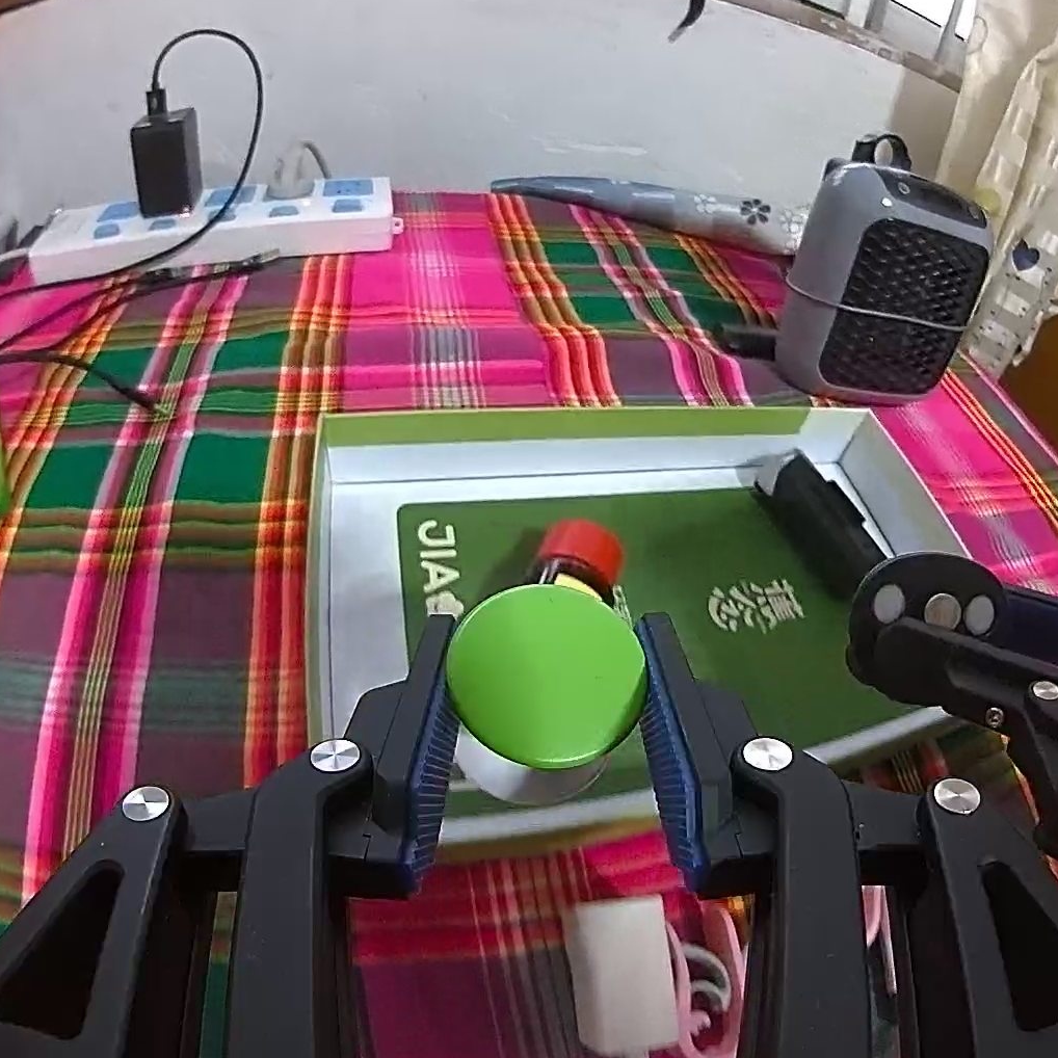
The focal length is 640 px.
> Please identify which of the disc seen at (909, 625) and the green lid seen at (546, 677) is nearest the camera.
green lid
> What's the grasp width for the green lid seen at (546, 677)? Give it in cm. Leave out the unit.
3.3
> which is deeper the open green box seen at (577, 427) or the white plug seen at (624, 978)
open green box
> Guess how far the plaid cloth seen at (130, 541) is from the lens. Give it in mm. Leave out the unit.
202
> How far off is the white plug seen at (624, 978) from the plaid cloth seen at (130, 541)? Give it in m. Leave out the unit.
0.214
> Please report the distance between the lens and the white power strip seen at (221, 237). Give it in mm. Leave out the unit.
340
